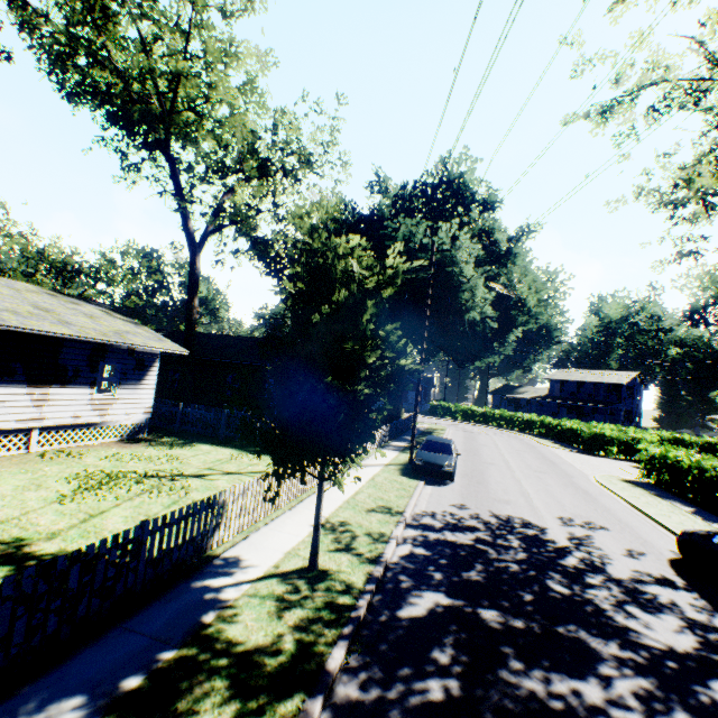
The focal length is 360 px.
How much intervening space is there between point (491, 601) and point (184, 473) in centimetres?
1072

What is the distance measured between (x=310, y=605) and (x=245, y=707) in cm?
208

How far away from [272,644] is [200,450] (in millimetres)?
13042

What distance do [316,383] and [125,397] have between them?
14457mm

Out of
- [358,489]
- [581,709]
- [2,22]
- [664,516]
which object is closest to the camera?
[581,709]

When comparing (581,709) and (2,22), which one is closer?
(581,709)

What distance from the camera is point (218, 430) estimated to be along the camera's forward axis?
19.8 meters

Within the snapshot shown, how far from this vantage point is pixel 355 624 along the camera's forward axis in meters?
5.88

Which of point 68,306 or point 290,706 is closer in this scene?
point 290,706

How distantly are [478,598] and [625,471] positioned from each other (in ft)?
77.2

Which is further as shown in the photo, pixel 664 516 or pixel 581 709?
pixel 664 516

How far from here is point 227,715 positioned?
4.10 metres

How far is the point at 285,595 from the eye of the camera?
6438 mm

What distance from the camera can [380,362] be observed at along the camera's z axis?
6.89m

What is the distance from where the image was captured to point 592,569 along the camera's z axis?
9.11 m

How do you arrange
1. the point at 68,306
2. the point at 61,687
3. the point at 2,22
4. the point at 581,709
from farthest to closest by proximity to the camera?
1. the point at 2,22
2. the point at 68,306
3. the point at 581,709
4. the point at 61,687

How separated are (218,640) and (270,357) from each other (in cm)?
460

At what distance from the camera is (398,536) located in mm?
9633

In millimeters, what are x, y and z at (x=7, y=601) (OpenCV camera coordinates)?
(-4148, 2865, 4234)

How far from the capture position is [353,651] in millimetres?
5441

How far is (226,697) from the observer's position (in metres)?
4.32

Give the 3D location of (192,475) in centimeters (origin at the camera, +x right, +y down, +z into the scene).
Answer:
(-602, 420, 1298)

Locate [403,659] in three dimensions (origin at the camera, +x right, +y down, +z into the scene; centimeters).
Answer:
(67, 452, 540)
